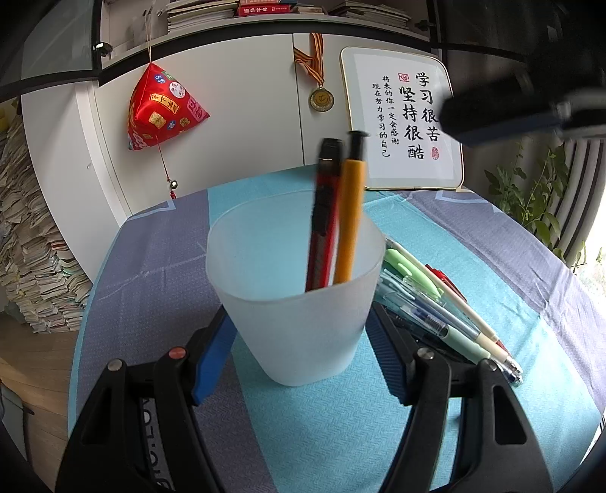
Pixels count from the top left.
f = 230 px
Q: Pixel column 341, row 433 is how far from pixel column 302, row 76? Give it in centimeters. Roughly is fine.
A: 65 cm.
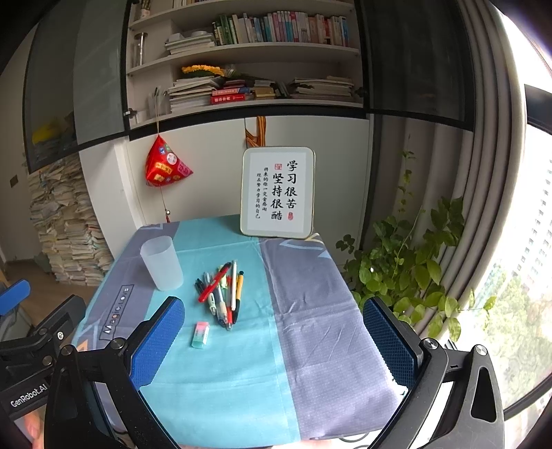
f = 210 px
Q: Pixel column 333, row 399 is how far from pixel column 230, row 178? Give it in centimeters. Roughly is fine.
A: 80 cm.
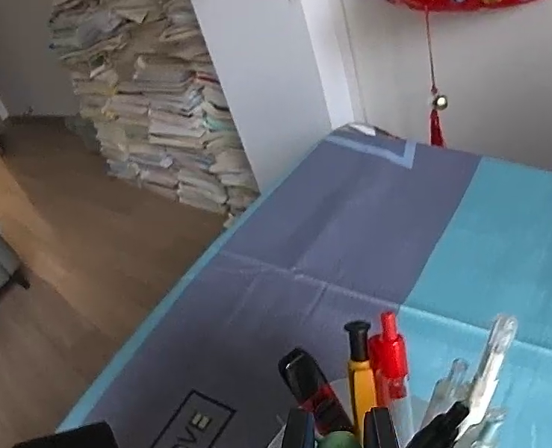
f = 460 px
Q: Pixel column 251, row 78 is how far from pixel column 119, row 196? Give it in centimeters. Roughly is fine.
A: 105 cm.
